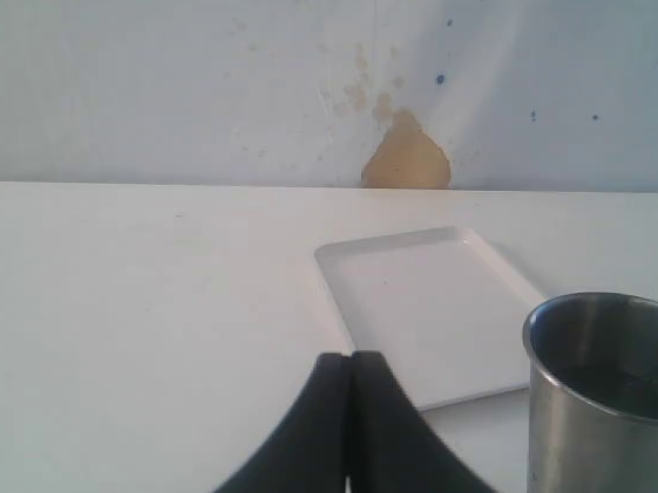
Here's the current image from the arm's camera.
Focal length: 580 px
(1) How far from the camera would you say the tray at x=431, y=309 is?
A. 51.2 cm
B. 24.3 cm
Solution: A. 51.2 cm
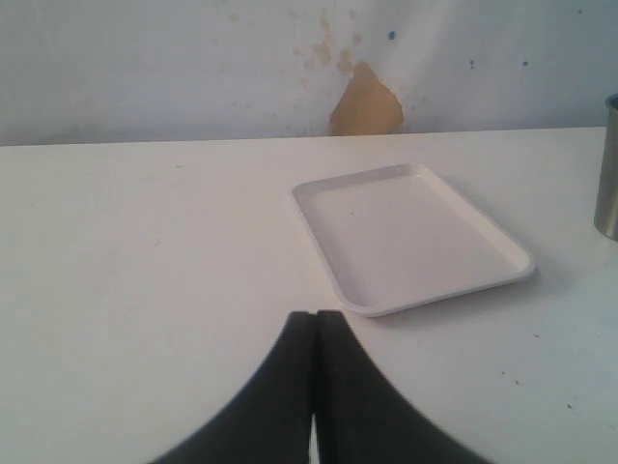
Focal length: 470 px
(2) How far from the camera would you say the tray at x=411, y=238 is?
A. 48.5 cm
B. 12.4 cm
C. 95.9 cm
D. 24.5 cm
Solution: A. 48.5 cm
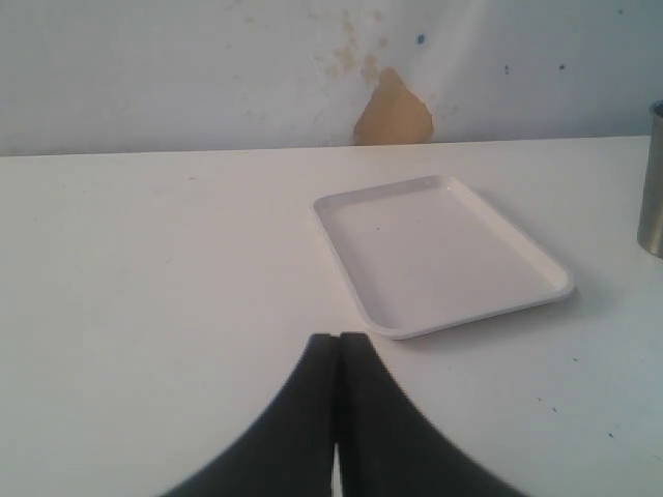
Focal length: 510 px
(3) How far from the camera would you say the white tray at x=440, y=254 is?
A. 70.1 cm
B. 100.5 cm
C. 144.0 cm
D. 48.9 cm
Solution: D. 48.9 cm
